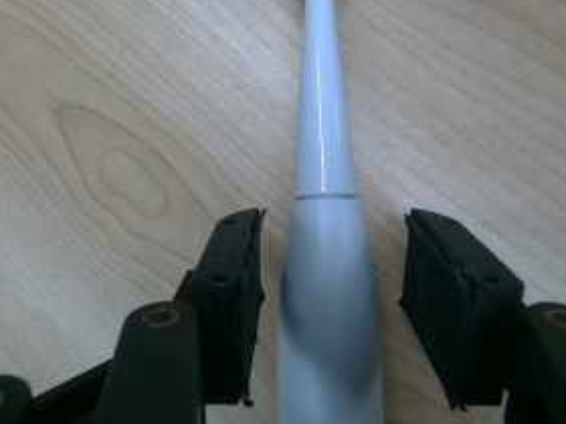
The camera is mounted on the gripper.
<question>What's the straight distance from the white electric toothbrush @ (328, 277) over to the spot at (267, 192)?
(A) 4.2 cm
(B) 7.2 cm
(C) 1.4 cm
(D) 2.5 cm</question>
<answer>(A) 4.2 cm</answer>
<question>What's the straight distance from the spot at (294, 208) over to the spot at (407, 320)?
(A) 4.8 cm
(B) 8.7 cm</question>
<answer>(A) 4.8 cm</answer>
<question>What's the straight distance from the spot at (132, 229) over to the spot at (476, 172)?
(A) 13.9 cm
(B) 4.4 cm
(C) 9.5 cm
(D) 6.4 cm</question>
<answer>(C) 9.5 cm</answer>
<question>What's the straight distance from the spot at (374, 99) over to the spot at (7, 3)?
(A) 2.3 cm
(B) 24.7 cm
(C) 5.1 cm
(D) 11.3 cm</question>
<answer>(D) 11.3 cm</answer>
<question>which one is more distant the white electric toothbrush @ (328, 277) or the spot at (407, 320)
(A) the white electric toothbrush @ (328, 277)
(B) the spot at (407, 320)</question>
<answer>(B) the spot at (407, 320)</answer>
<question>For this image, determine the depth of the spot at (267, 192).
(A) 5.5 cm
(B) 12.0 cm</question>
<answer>(B) 12.0 cm</answer>
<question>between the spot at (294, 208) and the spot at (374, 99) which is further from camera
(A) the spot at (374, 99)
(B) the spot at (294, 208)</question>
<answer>(A) the spot at (374, 99)</answer>
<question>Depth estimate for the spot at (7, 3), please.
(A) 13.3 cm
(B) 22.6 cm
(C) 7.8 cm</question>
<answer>(A) 13.3 cm</answer>
